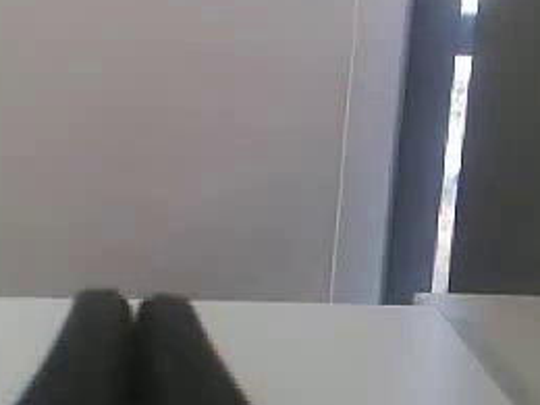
- point 146,360 camera depth: 10.2 cm
- point 190,206 observed depth: 103.8 cm
- measured depth of point 50,254: 103.3 cm
- point 73,160 range from camera: 100.8 cm
- measured distance point 67,59 to point 73,160: 10.3 cm
